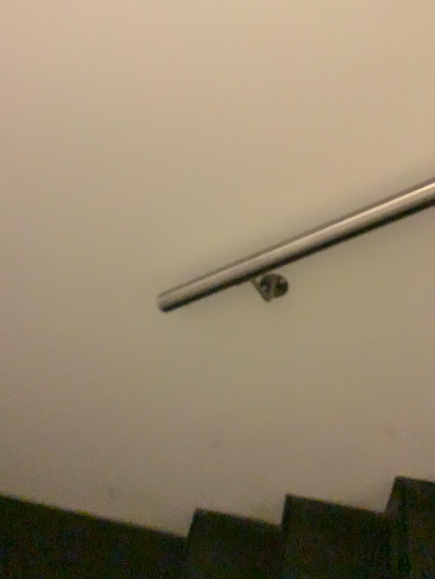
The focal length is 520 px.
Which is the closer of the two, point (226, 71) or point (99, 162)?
point (226, 71)

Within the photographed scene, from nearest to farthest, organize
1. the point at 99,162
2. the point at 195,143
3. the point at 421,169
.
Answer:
the point at 421,169, the point at 195,143, the point at 99,162

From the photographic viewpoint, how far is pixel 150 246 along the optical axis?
3.55ft

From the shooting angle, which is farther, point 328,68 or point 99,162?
point 99,162

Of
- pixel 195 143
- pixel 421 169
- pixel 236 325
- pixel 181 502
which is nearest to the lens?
pixel 421 169

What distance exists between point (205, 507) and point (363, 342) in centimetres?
82

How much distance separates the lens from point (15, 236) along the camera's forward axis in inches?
45.2

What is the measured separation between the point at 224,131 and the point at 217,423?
768 mm

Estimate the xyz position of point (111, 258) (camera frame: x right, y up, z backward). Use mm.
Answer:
(-228, 68, -1121)

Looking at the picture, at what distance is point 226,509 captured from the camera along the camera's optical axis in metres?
1.57

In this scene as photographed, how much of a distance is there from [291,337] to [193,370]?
0.88ft

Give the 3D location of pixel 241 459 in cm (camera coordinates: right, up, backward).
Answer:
(7, -46, -141)

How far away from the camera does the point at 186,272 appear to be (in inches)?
43.3

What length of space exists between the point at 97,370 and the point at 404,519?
849 millimetres

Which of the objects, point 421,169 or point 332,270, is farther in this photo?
point 332,270

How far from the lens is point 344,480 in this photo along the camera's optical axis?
138 centimetres

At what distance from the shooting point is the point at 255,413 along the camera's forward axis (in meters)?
1.30

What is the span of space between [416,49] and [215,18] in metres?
0.31

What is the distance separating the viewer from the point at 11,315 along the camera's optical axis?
50.6 inches

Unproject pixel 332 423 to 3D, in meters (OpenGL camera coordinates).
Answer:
(0.28, -0.32, -1.26)

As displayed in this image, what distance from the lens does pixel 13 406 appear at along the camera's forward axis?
1.50 metres

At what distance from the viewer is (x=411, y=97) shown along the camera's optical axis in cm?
80

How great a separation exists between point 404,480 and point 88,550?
103 cm
